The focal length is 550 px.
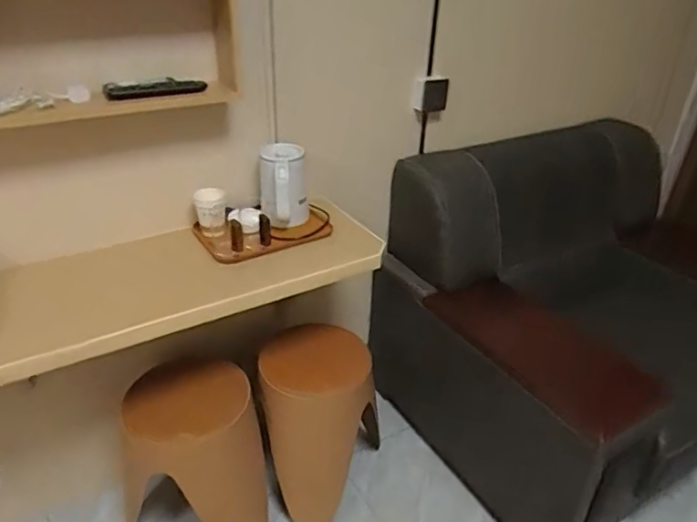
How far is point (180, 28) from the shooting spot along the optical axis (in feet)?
3.605

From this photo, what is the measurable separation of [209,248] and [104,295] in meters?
0.253

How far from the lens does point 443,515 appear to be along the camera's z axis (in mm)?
1494

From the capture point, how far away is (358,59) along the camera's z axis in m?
1.582

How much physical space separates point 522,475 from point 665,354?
1.707ft

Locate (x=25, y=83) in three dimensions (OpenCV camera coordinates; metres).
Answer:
(-0.596, -0.328, 0.999)

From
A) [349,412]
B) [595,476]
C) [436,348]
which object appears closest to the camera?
[595,476]

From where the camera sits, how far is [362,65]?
5.197 feet

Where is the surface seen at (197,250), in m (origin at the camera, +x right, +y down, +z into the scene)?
(-0.354, -0.024, 1.276)

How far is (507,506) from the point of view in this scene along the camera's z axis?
1435 mm

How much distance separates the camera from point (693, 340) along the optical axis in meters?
1.494

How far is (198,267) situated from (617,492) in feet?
3.767

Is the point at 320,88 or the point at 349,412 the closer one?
the point at 349,412

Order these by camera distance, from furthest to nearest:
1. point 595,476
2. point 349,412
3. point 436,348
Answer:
point 436,348 > point 349,412 > point 595,476

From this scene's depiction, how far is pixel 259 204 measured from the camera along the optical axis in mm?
1301

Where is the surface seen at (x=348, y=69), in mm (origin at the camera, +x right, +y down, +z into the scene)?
(-1, -572, 1632)

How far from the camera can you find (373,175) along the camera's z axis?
1816 millimetres

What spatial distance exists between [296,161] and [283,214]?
0.129 meters

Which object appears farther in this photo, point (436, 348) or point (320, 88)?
point (320, 88)

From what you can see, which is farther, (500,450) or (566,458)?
(500,450)

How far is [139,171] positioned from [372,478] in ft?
3.502

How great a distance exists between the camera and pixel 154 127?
1210 millimetres

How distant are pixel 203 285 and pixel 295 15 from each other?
0.784 m
